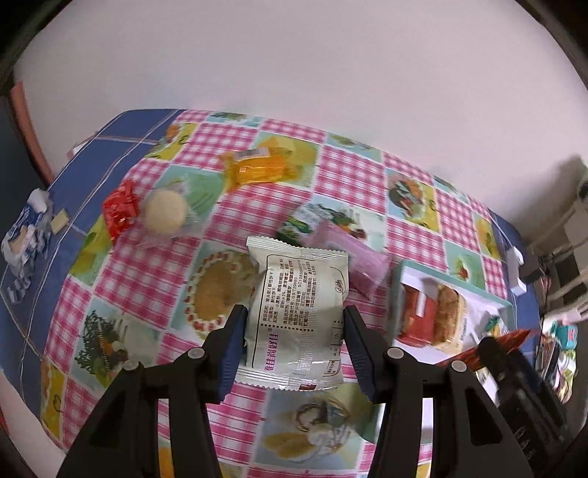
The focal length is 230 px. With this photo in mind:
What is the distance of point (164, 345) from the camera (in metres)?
0.20

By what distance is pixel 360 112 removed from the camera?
1.186 feet

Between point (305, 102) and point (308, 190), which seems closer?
point (308, 190)

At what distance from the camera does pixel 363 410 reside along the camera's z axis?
0.20 m

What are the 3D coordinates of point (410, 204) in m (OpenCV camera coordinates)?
(0.212, -0.087, 0.363)

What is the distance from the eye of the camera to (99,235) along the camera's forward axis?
24.3cm

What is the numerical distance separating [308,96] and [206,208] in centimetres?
28.8

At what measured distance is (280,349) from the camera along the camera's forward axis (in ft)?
0.33

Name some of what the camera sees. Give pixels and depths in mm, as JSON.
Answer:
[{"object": "white packet", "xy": [296, 316], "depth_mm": 109}, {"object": "blue cover", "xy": [121, 128], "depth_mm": 370}, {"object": "plain white wall", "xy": [294, 66], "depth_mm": 310}]

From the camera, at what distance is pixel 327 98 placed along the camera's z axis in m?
0.35

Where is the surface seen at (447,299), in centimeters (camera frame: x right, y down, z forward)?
(20.8, 6.4, 24.7)

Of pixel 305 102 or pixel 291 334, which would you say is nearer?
pixel 291 334

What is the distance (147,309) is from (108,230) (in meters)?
0.12

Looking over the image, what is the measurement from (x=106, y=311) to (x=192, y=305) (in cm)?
12.2

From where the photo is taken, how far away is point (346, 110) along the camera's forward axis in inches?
14.41

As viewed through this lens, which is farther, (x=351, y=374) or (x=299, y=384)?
(x=351, y=374)

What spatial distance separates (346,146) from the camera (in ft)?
1.30

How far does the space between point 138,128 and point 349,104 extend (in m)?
0.47
